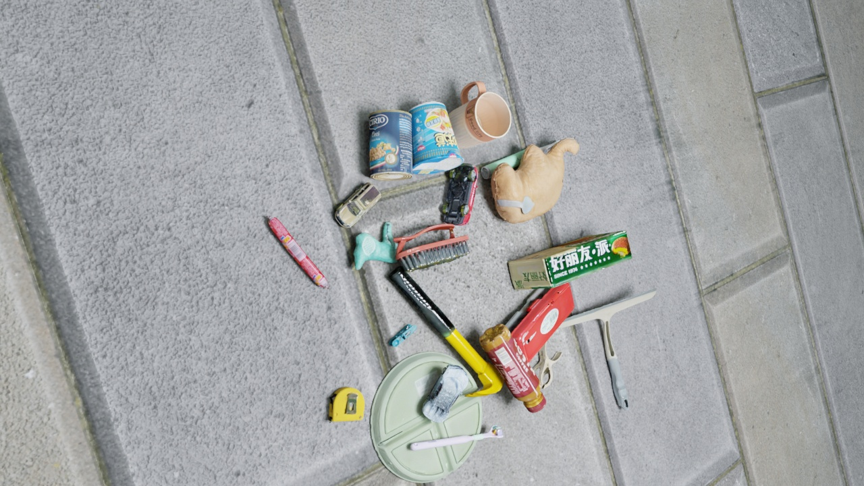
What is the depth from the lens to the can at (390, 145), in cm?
107.6
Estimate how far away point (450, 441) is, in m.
1.09
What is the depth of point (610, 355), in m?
1.33
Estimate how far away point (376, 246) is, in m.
1.06
